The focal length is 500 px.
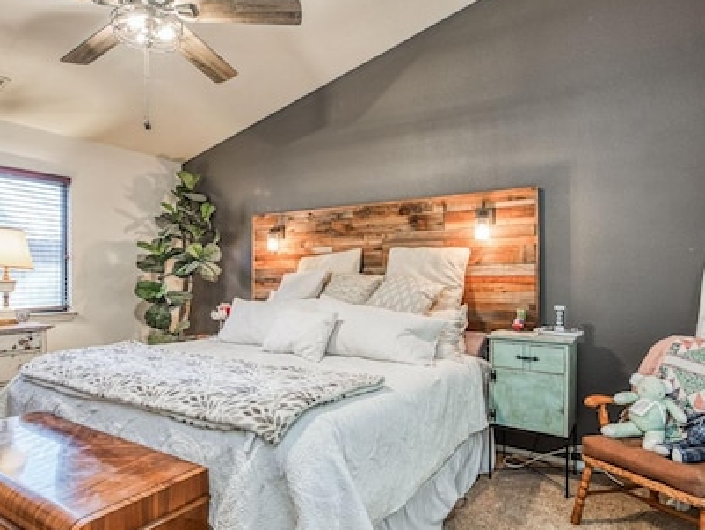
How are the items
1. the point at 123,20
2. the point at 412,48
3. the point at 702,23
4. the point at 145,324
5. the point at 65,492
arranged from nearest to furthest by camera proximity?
the point at 65,492
the point at 123,20
the point at 702,23
the point at 412,48
the point at 145,324

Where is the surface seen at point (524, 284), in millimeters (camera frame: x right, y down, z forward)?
(1079, 135, 3354)

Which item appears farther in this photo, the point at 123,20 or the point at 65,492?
the point at 123,20

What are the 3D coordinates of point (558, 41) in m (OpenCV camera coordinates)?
(1.25, -1.37, 3.40)

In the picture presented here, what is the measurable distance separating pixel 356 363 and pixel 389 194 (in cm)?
173

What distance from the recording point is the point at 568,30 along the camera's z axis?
337cm

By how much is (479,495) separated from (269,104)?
338cm

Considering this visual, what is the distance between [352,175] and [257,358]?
76.5 inches

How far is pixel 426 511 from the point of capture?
220cm

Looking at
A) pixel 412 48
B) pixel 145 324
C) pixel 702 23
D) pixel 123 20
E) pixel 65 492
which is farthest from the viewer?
pixel 145 324

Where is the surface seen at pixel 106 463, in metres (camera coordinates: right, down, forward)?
(-0.81, 0.65, 1.53)

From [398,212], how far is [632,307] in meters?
1.61

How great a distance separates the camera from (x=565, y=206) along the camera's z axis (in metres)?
3.33

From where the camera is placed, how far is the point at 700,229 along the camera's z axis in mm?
2980

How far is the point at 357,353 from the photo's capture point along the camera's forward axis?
8.89ft

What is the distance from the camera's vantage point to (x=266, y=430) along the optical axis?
1.48 meters

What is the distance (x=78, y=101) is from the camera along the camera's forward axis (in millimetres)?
3647

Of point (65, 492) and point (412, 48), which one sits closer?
point (65, 492)

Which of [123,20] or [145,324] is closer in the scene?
[123,20]

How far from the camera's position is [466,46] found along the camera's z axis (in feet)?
12.1

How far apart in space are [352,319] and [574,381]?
1328 millimetres

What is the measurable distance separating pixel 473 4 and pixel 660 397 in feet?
8.97

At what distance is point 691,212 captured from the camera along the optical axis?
301 cm
